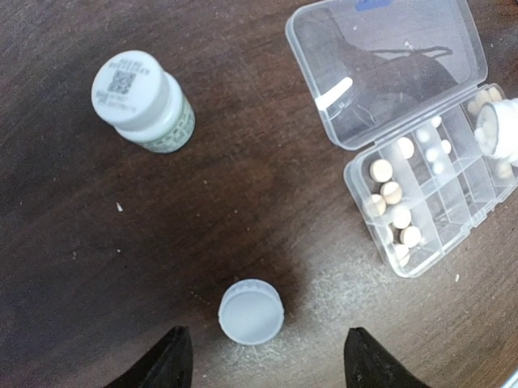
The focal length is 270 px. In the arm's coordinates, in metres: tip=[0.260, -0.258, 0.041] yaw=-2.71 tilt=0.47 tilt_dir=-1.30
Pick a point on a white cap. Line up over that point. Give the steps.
White cap: at (251, 314)
Going straight down, the gripper lands at: (265, 322)
Offset right in the image ≈ -0.006 m
Offset up in the image ≈ 0.004 m
Image right, in the arm's axes = (cos(yaw), sin(yaw)) = (cos(-2.71), sin(-2.71)) = (-0.908, -0.418)
Image up, in the arm's axes = (-sin(yaw), cos(yaw)) = (0.418, -0.908)
Move = offset right × image right + offset up × image up = -0.006 × (-0.908, -0.418) + 0.004 × (0.418, -0.908) = (0.007, -0.001) m
Target = tip + move = (0.260, -0.258) + (0.007, -0.001) = (0.267, -0.259) m
Length of the move = √(0.007² + (-0.001)²) = 0.007 m
Already lined up (within 0.02 m)? 0.007 < 0.02, so yes
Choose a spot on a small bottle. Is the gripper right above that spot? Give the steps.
Small bottle: at (137, 97)
Going straight down, the gripper lands at: (265, 322)
Offset right in the image ≈ -0.042 m
Offset up in the image ≈ 0.084 m
Image right, in the arm's axes = (cos(yaw), sin(yaw)) = (cos(-2.71), sin(-2.71)) = (-0.908, -0.418)
Image up, in the arm's axes = (-sin(yaw), cos(yaw)) = (0.418, -0.908)
Move = offset right × image right + offset up × image up = -0.042 × (-0.908, -0.418) + 0.084 × (0.418, -0.908) = (0.073, -0.059) m
Target = tip + move = (0.260, -0.258) + (0.073, -0.059) = (0.333, -0.317) m
Length of the move = √(0.073² + (-0.059)²) = 0.094 m
Lined up (within 0.02 m)? 0.094 ≥ 0.02, so no
